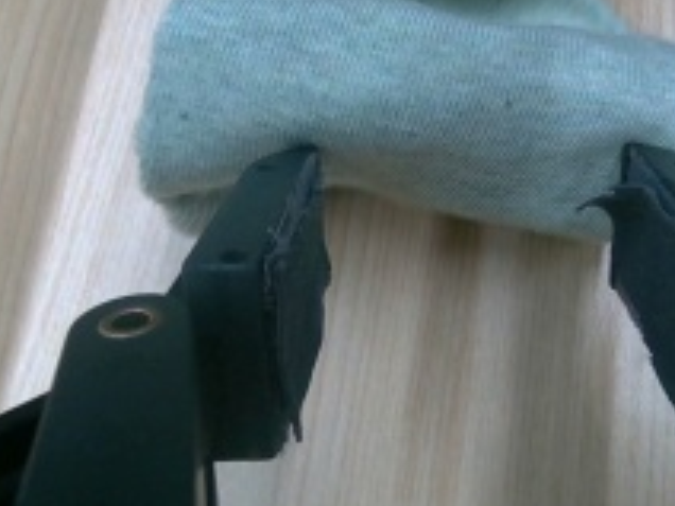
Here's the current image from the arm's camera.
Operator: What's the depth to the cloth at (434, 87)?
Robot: 100 mm
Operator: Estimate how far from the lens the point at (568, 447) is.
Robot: 121 mm
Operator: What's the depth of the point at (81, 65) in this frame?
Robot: 164 mm
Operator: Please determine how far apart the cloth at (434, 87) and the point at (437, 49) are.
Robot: 6 mm
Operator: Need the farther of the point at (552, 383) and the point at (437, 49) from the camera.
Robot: the point at (552, 383)
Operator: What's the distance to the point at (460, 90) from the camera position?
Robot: 100 mm
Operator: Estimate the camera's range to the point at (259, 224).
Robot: 76 mm
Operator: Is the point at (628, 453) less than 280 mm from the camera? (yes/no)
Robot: yes
